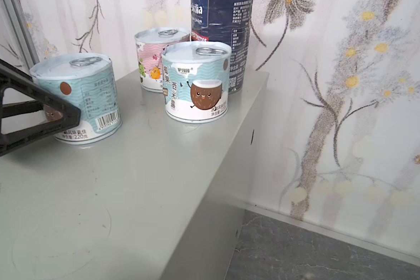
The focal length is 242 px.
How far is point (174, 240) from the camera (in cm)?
15.2
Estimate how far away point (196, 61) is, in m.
0.228
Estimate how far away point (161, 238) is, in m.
0.154
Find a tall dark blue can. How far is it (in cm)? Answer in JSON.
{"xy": [223, 27], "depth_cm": 26.9}
